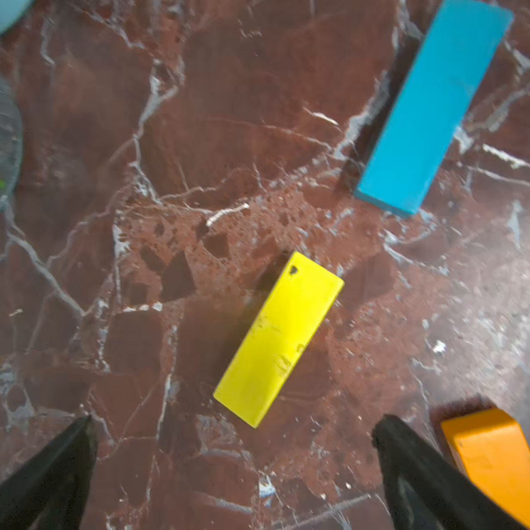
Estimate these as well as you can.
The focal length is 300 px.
- distance from the teal block near <429, 109> to the orange block near <493, 468>? Give it in cm. Format: JSON
- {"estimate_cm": 15.9}
- Do you know how wide the yellow block near <280, 339> is? Give it in cm. Format: JSON
- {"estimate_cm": 2.9}
- How long is the yellow block near <280, 339> in reality? Give it in cm. Format: JSON
- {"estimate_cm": 8.9}
